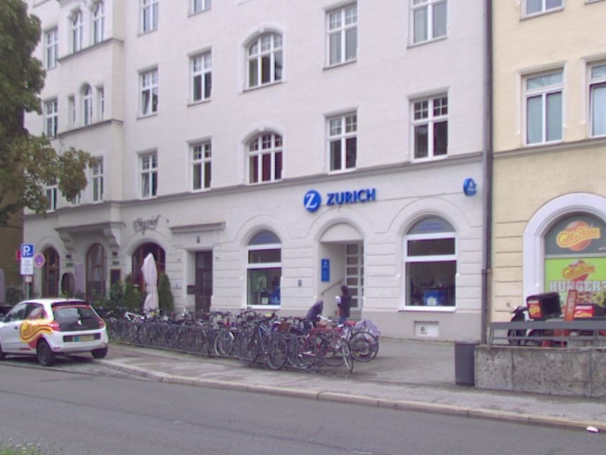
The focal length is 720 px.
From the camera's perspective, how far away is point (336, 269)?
25.2 m

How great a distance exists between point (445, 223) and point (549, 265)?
11.1 feet

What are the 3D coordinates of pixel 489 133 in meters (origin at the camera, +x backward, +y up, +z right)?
(-20.50, 2.53, 5.21)

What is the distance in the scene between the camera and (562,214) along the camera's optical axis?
19.2 metres

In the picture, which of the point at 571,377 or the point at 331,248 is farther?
the point at 331,248

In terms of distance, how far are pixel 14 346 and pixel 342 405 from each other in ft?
34.2

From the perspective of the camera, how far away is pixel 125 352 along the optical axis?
68.2 feet

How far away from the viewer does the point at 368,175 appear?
76.3 ft

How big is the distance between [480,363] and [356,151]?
13160mm

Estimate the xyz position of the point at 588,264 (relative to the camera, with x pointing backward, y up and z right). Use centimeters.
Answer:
(-1888, -96, 742)

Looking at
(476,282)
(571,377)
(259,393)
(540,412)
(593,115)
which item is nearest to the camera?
(540,412)

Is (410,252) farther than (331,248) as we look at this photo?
No

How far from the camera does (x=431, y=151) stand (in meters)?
22.2

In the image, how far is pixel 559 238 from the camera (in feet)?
63.7

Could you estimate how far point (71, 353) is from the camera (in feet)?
55.5

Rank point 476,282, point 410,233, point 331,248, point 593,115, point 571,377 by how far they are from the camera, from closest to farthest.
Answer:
point 571,377 → point 593,115 → point 476,282 → point 410,233 → point 331,248

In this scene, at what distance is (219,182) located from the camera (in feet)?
91.4

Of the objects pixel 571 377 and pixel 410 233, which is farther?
pixel 410 233

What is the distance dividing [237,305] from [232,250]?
6.71 feet

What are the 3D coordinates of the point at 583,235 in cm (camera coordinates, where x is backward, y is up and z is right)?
(-1901, -23, 732)

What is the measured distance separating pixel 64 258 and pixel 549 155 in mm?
23707

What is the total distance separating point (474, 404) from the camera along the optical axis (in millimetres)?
10233

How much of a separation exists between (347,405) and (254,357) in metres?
4.35
